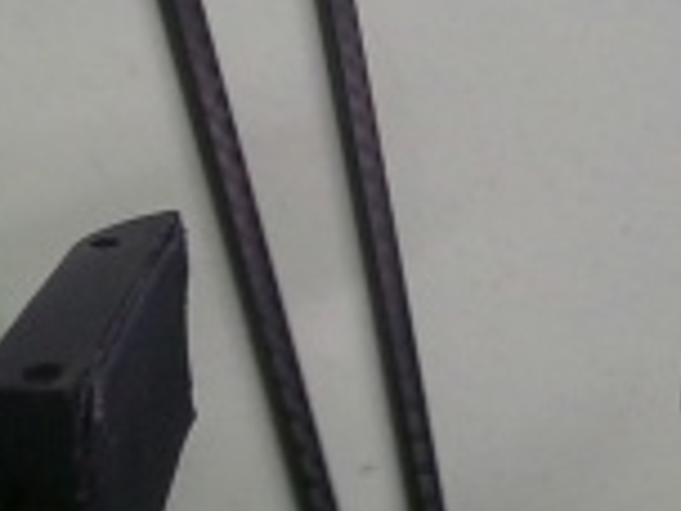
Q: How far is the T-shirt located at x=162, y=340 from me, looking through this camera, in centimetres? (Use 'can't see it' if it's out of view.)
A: can't see it
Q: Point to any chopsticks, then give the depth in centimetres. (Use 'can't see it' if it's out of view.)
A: x=383, y=275, 15.7 cm
